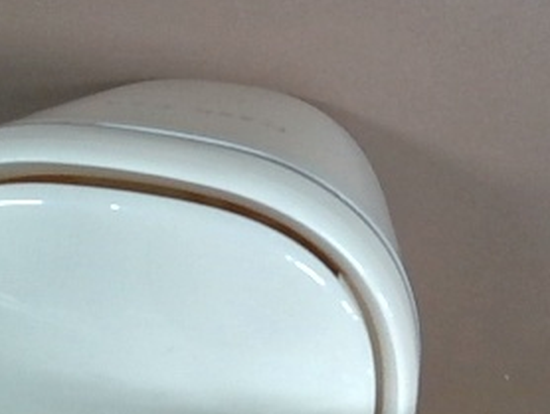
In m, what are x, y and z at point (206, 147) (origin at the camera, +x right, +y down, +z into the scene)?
(-0.013, -0.011, 0.149)

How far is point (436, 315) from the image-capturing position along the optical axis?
29.7 centimetres

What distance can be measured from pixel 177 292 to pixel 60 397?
3.5cm

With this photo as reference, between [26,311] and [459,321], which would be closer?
[26,311]

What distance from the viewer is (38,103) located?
0.289 metres

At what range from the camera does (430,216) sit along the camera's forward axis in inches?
11.26

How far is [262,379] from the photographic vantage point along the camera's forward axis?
154 mm

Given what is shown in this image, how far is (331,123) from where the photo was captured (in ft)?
0.889

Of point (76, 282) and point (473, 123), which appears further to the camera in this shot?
point (473, 123)

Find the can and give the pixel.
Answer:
(295, 135)

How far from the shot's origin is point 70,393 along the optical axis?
0.159 metres

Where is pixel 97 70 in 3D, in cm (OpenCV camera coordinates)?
(-6.4, -5.0, 28.3)

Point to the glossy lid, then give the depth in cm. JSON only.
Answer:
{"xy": [95, 365], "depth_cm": 15.6}

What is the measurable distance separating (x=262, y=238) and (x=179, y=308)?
0.072 ft

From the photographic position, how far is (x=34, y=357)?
0.516 ft

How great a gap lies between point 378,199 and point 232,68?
2.80 inches

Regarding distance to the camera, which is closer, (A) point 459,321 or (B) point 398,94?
(B) point 398,94

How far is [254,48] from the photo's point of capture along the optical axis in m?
0.275

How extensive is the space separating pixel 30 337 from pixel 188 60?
0.481 feet
